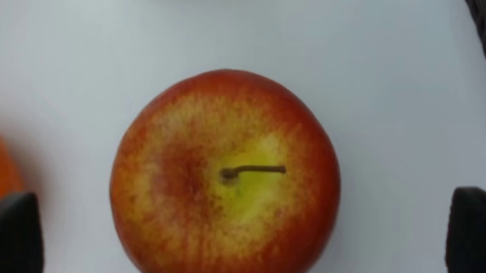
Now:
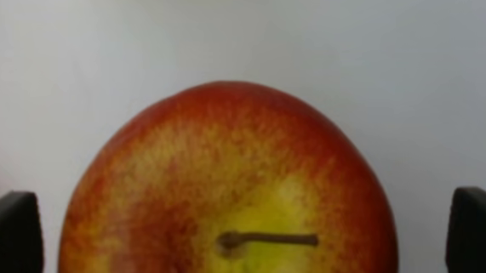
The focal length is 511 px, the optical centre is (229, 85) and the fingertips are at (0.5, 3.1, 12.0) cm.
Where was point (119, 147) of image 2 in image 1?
[157, 108]
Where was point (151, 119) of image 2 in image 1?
[179, 91]
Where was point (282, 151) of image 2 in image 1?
[267, 117]
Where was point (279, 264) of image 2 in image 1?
[260, 188]
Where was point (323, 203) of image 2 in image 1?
[291, 152]
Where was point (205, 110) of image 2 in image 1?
[216, 87]
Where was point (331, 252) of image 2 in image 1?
[294, 182]
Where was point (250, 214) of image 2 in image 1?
[242, 157]
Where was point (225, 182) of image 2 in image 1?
[228, 135]
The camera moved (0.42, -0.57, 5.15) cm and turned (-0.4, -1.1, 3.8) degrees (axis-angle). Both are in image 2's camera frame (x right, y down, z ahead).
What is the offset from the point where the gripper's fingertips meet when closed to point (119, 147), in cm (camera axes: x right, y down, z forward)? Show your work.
Same point in image 1: (157, 108)
Lens distortion: small
With the camera's turn undone = (157, 108) rotated by (0.4, 1.1, -3.8) degrees = (169, 109)
Shift in x = 169 - 119 = 50 px
Pixels from centre = 169 - 229 = -60 px
Depth = (focal length · move right - pixels from centre · move ahead) / shift = (511 · 0.42 - (-60) · 5.15) / 50 = (214.62 - (-309)) / 50 = 523.62 / 50 = 10.5 cm
Right of the camera = (x - centre x) · depth / focal length = (119 - 229) · 10.5 / 511 = -2.3 cm
Down from the camera = (y - centre y) · depth / focal length = (147 - 85) · 10.5 / 511 = 1.3 cm
Offset = (right, down, depth) - fingertips = (-2.3, 1.3, 10.5) - (0.5, 3.1, 12.0) = (-2.8, -1.8, -1.5) cm
Between the fingers? no
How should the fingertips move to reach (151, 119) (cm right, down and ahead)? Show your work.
Same point in image 1: (179, 91)
Lens distortion: small
With the camera's turn undone = (179, 91) rotated by (0.4, 1.1, -3.8) degrees = (189, 90)
Shift in x = 189 - 151 = 38 px
Pixels from centre = 189 - 229 = -40 px
Depth = (focal length · move right - pixels from centre · move ahead) / shift = (511 · 0.42 - (-40) · 5.15) / 38 = (214.62 - (-206)) / 38 = 420.62 / 38 = 11.1 cm
Right of the camera = (x - centre x) · depth / focal length = (151 - 229) · 11.1 / 511 = -1.7 cm
Down from the camera = (y - centre y) · depth / focal length = (119 - 85) · 11.1 / 511 = 0.7 cm
Offset = (right, down, depth) - fingertips = (-1.7, 0.7, 11.1) - (0.5, 3.1, 12.0) = (-2.2, -2.4, -0.9) cm
Between the fingers? no
